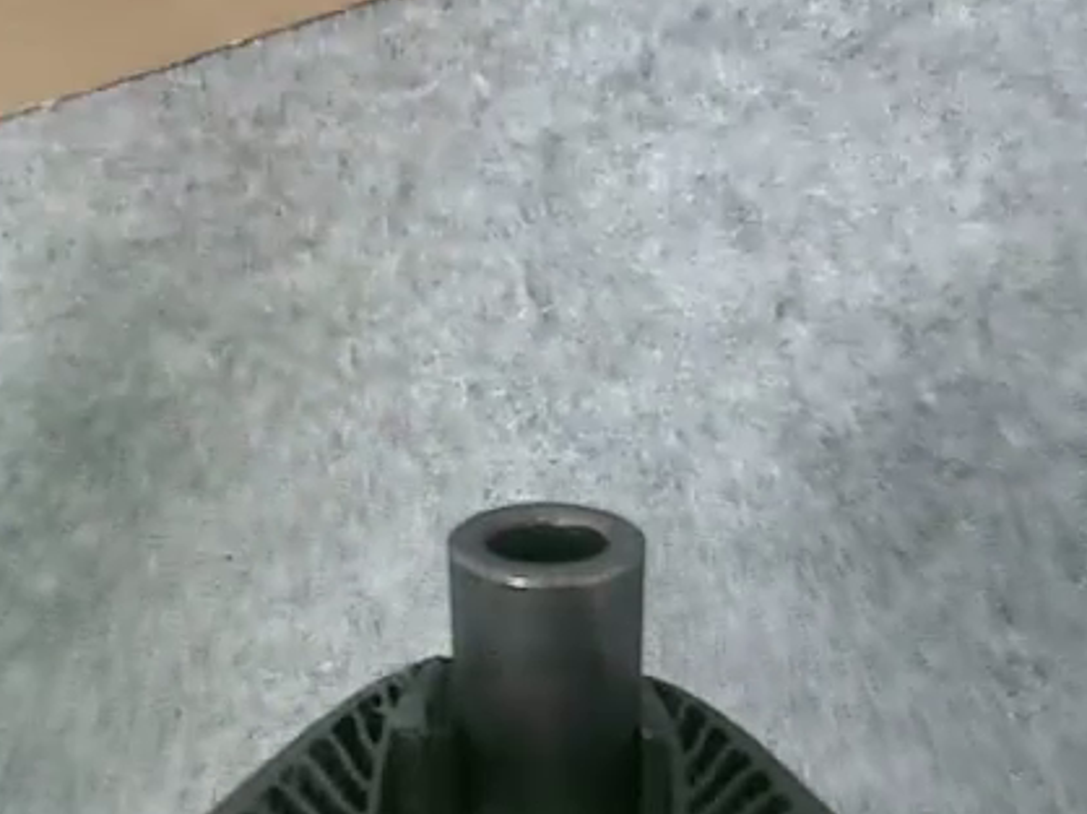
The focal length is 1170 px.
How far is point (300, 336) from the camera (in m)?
0.278
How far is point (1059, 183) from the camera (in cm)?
26.4
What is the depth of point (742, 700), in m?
0.244
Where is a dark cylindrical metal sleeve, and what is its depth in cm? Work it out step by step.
Position in the image: (547, 625)
Opposite edges: (451, 700), (641, 700)
Size in the image = 641 - 451 = 190 px
Actual size ≈ 2.0 cm
Depth = focal length × actual size / size in the image = 1170 × 2.0 / 190 = 12.3 cm
